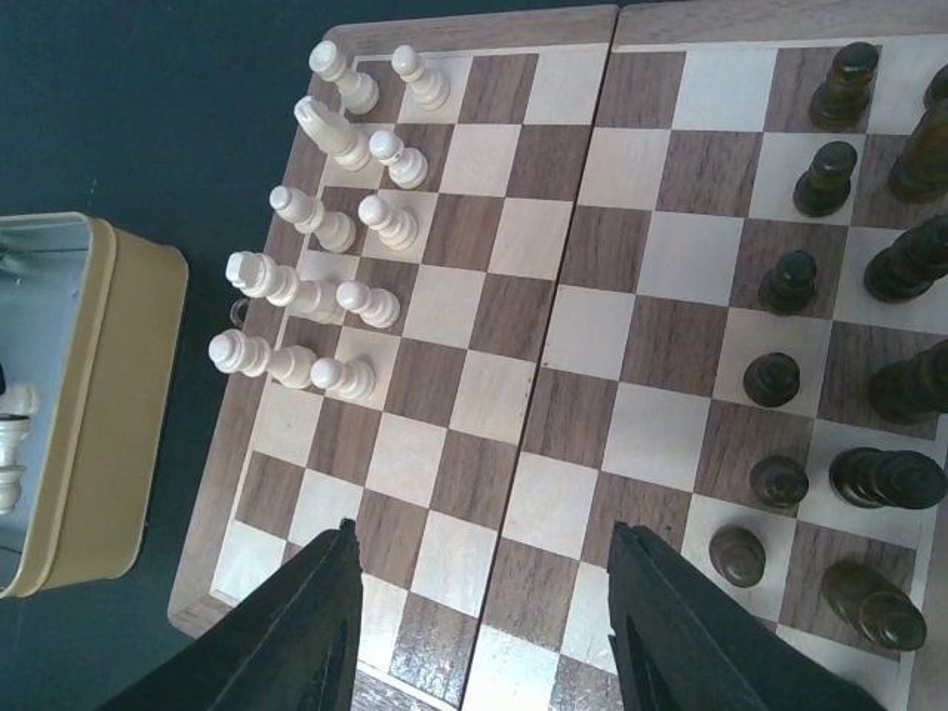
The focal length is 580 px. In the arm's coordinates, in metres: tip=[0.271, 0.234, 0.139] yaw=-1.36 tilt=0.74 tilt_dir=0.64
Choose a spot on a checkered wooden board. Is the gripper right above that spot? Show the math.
Checkered wooden board: at (416, 459)
Spot straight below the gripper: (596, 520)
Offset right in the image ≈ -0.067 m
Offset up in the image ≈ 0.021 m
Image right, in the arm's axes = (cos(yaw), sin(yaw)) = (cos(-1.36), sin(-1.36)) = (0.209, -0.978)
Image up, in the arm's axes = (-sin(yaw), cos(yaw)) = (0.978, 0.209)
Move = offset right * image right + offset up * image up = -0.067 * (0.209, -0.978) + 0.021 * (0.978, 0.209) = (0.007, 0.070) m
New position = tip + move = (0.271, 0.234) + (0.007, 0.070) = (0.278, 0.304) m
Length of the move = sqrt(0.007^2 + 0.070^2) = 0.070 m
Lined up (within 0.02 m)? 0.070 >= 0.02, so no
